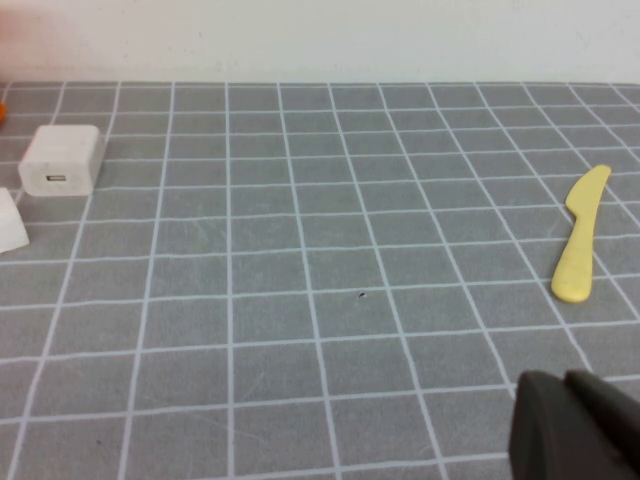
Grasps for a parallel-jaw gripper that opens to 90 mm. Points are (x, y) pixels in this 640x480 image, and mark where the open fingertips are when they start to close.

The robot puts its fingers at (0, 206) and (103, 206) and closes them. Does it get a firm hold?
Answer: No

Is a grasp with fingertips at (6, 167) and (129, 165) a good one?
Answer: Yes

